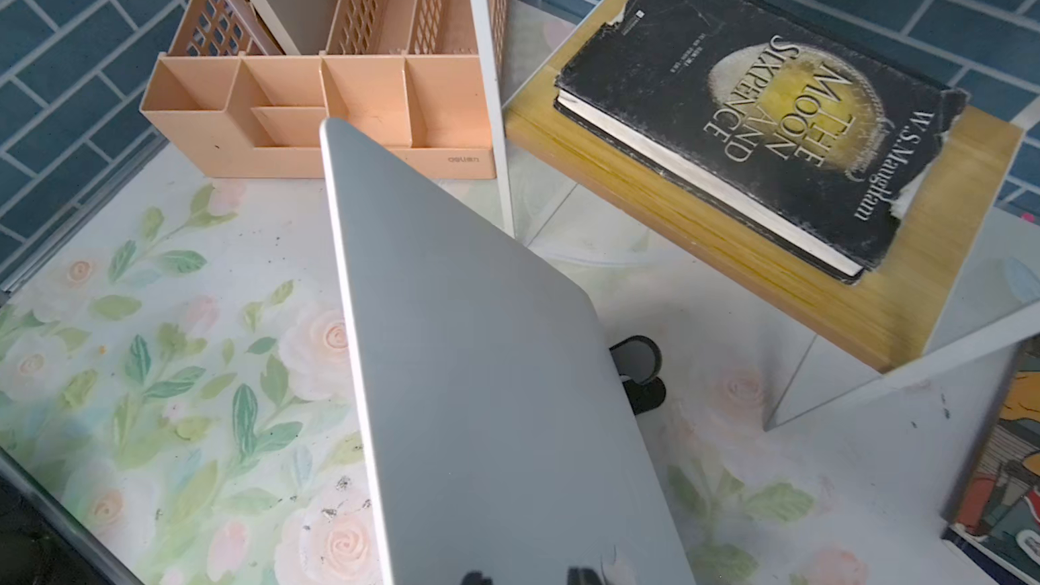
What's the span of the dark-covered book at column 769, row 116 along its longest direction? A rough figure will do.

About 209 mm.

